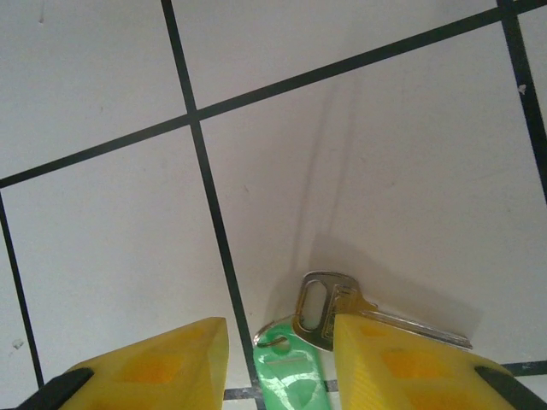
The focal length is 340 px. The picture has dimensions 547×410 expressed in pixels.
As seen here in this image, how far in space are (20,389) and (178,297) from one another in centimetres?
9.4

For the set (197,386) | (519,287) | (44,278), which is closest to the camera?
(197,386)

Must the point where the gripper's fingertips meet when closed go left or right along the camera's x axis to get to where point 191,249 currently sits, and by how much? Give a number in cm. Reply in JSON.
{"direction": "left", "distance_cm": 3.2}

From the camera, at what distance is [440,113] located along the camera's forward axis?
9.9 cm

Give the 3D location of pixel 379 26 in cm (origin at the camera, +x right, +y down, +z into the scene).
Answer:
(3.2, -5.6, 10.2)

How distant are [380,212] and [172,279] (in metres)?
0.078

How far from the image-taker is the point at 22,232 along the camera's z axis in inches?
5.69

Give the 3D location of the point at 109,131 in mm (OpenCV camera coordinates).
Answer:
(-63, -30, 130)

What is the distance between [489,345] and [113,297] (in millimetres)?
132

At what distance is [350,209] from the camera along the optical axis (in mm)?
107

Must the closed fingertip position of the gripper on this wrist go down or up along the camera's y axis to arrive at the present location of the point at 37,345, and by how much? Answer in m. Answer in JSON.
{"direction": "down", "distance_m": 0.025}

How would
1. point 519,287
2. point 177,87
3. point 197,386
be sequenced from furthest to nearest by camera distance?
point 177,87 > point 519,287 > point 197,386

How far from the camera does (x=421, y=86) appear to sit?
0.327 ft

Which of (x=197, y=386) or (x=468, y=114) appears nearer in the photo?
(x=197, y=386)

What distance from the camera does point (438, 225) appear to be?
0.101m

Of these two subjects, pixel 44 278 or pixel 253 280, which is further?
pixel 44 278

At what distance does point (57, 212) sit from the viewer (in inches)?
5.47

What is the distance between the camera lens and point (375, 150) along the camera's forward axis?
104 millimetres

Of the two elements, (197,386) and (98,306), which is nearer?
(197,386)

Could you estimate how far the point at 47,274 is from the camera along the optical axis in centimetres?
14.2

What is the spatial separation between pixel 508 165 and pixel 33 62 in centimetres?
17.8

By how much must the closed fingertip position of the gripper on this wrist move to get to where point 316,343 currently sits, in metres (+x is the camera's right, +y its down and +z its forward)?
(0.012, 0.009, 0.015)

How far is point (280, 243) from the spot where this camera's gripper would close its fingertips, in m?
0.031

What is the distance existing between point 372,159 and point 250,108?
4.4cm

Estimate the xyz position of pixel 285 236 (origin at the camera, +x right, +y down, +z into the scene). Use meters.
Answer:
(0.004, 0.009, 0.113)

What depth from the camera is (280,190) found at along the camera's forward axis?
11.3 cm
